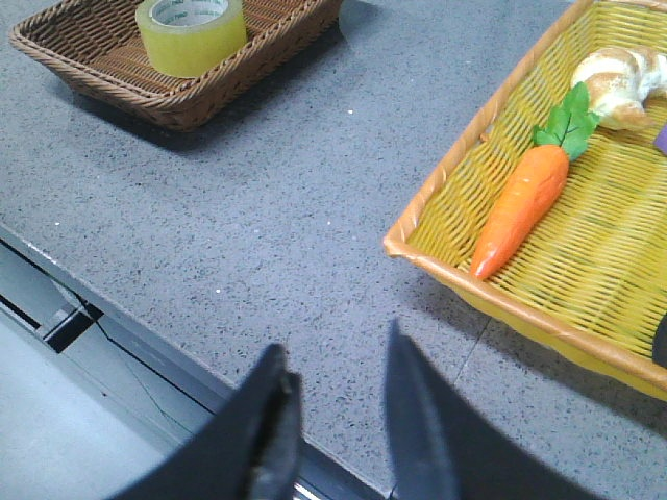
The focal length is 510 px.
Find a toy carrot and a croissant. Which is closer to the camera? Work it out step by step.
Toy carrot: pixel (534, 186), depth ≈ 38.3 cm
Croissant: pixel (621, 77), depth ≈ 43.4 cm
Depths: 38.3 < 43.4
Closer to the camera: toy carrot
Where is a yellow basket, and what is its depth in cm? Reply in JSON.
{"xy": [582, 289], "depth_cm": 36.1}
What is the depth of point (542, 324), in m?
0.278
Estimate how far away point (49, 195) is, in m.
0.457
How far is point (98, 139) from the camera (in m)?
0.507
